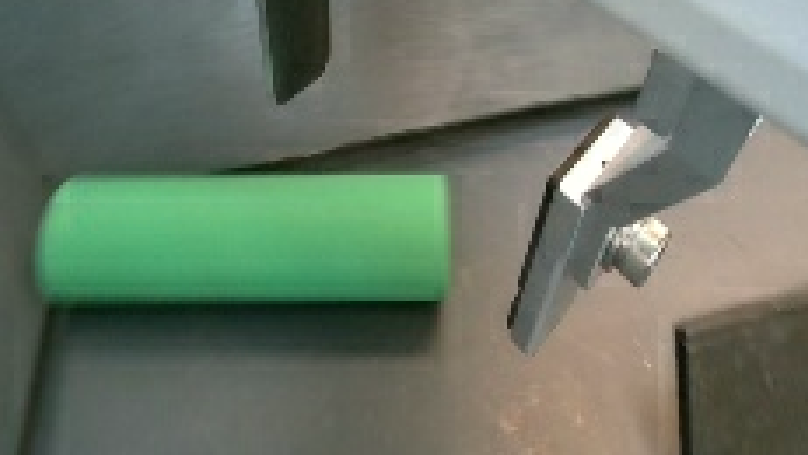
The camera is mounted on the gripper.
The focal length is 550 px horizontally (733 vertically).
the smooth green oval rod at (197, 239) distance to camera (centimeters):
19.9
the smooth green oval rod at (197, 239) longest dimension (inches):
5.9
